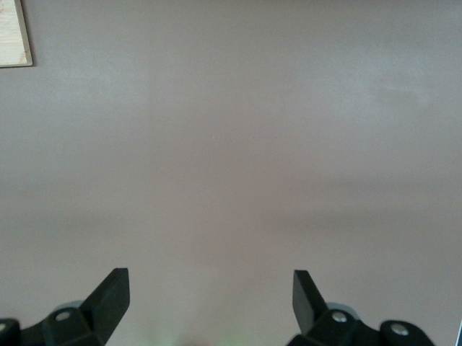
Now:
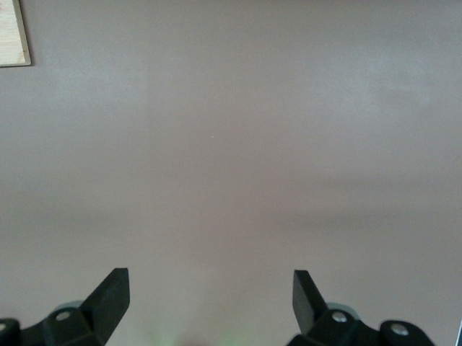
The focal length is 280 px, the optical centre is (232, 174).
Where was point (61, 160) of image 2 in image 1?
[62, 160]
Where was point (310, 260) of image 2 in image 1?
[310, 260]
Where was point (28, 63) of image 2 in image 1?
[30, 63]
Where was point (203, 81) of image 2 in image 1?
[203, 82]
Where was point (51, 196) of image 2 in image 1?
[52, 196]
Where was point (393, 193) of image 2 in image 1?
[392, 193]
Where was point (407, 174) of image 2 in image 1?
[407, 175]
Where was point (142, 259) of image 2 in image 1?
[143, 259]
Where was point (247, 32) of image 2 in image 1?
[247, 33]
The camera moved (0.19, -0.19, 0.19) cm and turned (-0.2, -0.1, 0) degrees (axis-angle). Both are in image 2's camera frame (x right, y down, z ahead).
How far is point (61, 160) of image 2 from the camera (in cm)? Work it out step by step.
In image 1: (62, 160)
Lens distortion: small
Corrected for the turn = (62, 160) rotated by (0.2, 0.1, 0) degrees = (63, 159)
Disparity in x = 63 - 61 = 2 px, too small to triangulate
Estimated depth ≈ 57.5 cm
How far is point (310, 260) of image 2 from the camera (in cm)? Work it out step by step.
In image 1: (310, 260)
Lens distortion: small
Corrected for the turn = (310, 260) rotated by (0.2, 0.1, 0) degrees = (310, 259)
Disparity in y = 259 - 260 = -1 px, too small to triangulate
Estimated depth ≈ 63.8 cm
